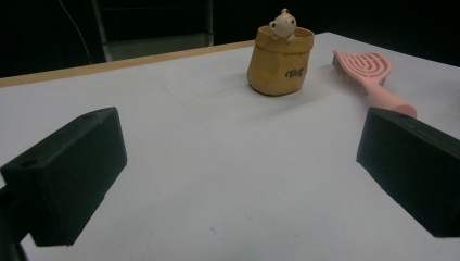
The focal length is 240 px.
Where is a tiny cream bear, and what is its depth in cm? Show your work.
Location: (283, 25)
Opposite edges: (275, 18), (295, 37)
Size in the image = sqrt((295 - 275)**2 + (37 - 18)**2) = 28 px
Actual size ~ 3.3 cm
Depth = focal length * actual size / size in the image = 240 * 3.3 / 28 = 28.3 cm
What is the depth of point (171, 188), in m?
0.19
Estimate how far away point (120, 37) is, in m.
1.51
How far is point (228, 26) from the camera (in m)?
2.05
